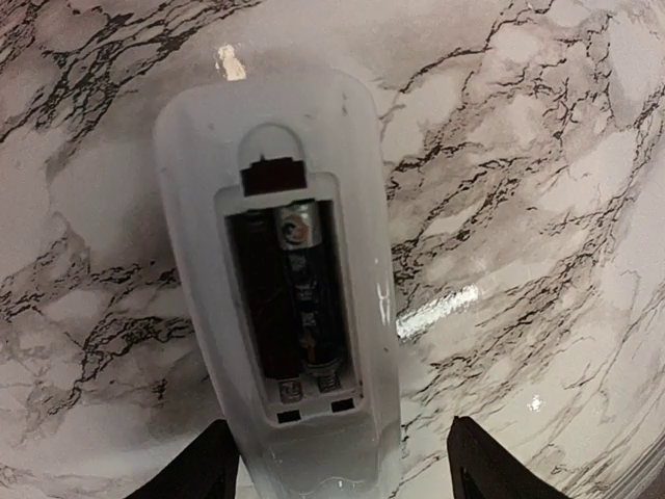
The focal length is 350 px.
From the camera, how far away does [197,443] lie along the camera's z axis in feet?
0.248

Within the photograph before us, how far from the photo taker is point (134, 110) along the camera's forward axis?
0.242 ft

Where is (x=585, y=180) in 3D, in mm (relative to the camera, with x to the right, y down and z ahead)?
(96, -30, 111)

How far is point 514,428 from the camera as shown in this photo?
13.3 cm

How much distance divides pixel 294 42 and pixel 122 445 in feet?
0.447

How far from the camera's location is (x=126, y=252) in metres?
0.081

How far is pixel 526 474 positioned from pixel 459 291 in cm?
6.0

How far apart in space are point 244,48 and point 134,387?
101 millimetres

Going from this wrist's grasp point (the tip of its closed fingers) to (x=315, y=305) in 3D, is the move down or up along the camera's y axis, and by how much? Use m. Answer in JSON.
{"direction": "up", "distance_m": 0.042}

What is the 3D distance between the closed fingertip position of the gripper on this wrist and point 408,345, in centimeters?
3.6

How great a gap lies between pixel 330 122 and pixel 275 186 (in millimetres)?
17

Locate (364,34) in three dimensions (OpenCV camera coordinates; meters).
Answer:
(0.007, -0.060, 0.082)

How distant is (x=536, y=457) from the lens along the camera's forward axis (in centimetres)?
14.5

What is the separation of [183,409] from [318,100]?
9.4cm

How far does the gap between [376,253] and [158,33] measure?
0.080m

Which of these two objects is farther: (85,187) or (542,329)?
(542,329)

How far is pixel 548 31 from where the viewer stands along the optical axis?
94mm

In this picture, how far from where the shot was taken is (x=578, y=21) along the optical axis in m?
0.096

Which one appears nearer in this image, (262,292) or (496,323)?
(262,292)

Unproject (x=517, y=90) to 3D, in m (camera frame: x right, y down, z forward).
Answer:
(0.059, -0.054, 0.096)

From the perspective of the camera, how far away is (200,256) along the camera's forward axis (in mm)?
69

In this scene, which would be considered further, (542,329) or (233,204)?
(542,329)

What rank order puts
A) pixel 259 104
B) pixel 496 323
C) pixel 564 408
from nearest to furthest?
pixel 259 104
pixel 496 323
pixel 564 408

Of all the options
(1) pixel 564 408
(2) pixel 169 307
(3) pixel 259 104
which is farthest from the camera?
(1) pixel 564 408

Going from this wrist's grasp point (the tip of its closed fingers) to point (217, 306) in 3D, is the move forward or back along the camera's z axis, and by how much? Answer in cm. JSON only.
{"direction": "back", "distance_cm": 2.0}

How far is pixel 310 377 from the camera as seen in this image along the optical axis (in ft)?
0.266

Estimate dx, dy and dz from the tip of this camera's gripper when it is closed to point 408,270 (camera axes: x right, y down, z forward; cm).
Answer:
(1.9, -4.9, 0.8)
